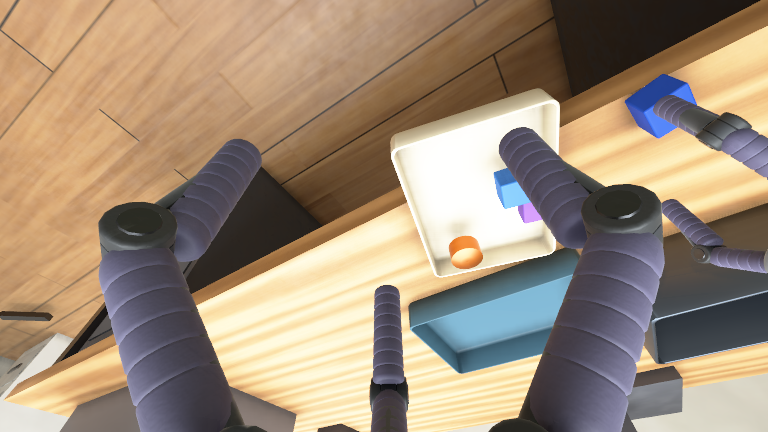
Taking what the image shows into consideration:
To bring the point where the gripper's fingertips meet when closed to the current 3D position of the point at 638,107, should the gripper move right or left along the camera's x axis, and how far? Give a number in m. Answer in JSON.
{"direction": "right", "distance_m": 0.228}

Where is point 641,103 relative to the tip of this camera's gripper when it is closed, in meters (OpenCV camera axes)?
(0.230, -0.097, 0.138)

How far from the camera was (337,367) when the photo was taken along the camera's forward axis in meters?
0.649

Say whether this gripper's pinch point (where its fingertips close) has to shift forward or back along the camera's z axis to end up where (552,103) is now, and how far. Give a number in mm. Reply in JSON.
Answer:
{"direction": "forward", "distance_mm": 121}

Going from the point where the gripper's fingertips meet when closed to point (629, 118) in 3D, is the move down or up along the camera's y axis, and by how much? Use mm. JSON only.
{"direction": "up", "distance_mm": 93}

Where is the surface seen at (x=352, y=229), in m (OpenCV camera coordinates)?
(-0.041, 0.018, 0.390)

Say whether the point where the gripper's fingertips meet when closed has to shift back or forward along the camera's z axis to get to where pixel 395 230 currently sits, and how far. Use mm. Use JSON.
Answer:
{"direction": "forward", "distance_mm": 261}

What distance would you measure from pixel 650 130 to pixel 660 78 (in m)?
0.044

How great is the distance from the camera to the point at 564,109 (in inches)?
12.45

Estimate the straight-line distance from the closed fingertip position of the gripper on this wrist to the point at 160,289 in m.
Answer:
0.084

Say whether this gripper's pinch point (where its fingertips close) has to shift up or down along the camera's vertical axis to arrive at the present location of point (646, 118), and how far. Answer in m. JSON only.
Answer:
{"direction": "up", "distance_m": 0.083}

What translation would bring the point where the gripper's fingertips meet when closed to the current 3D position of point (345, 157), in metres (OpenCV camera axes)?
(-0.147, -0.221, 1.023)

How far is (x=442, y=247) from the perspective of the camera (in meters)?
0.408

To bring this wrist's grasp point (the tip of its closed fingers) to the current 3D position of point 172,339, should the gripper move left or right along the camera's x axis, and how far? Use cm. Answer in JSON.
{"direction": "left", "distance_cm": 3.9}

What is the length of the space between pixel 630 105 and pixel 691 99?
0.132ft

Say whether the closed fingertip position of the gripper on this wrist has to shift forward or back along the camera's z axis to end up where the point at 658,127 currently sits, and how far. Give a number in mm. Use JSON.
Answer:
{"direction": "forward", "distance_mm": 140}

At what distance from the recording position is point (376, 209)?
15.34 inches

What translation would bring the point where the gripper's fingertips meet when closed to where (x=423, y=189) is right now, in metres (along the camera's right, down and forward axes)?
(0.046, -0.027, 0.216)

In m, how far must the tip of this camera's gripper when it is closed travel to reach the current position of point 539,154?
0.064

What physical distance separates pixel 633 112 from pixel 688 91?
3.8 centimetres
